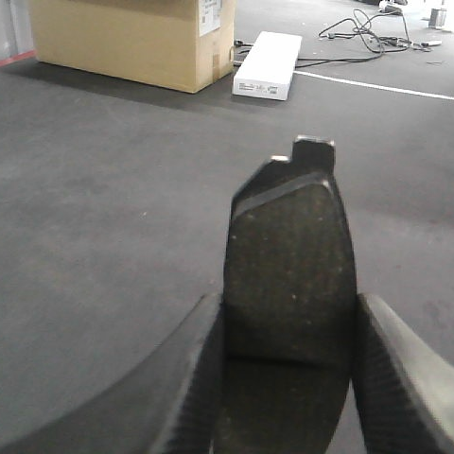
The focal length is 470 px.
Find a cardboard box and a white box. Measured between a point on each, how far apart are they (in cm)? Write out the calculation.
Cardboard box: at (163, 43), depth ≈ 109.8 cm
White box: at (264, 76), depth ≈ 117.8 cm
Difference across the image ≈ 23.7 cm
Depth difference = 117.8 - 109.8 = 8.0 cm
Distance = √(difference across the image² + depth difference²) = √(23.7² + 8.0²) = 25.0 cm
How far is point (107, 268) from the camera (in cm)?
57.2
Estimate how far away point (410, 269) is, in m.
0.63
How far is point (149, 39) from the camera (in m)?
1.10
